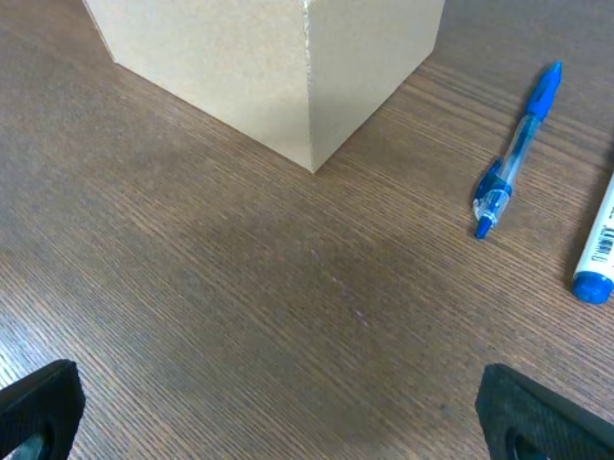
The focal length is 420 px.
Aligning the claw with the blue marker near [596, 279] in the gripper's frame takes 13.6 cm right and 2.3 cm down.
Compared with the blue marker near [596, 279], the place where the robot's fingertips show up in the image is lower.
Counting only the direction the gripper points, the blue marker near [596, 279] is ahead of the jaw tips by 8.2 cm.
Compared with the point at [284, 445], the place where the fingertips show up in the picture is higher.
